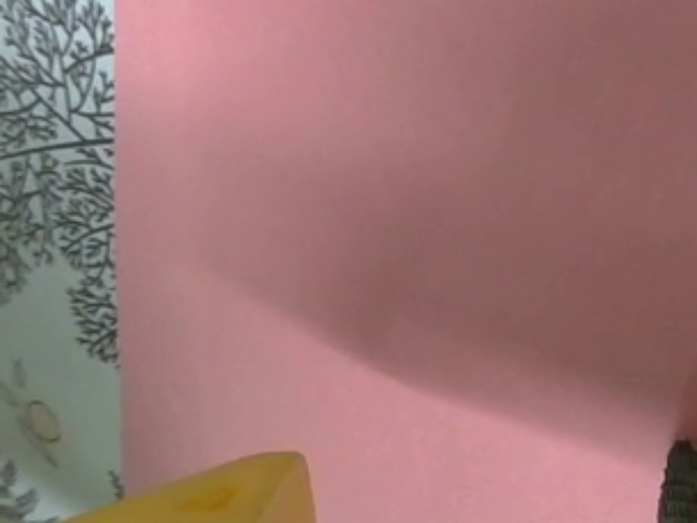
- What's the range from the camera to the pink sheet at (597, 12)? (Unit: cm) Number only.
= 7.9
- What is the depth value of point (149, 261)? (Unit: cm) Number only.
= 12.8
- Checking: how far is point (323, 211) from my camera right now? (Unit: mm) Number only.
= 107
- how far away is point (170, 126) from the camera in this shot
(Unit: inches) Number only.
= 4.6
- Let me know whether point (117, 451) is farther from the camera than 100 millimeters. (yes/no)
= Yes
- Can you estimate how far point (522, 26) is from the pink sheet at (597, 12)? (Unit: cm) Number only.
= 0.8
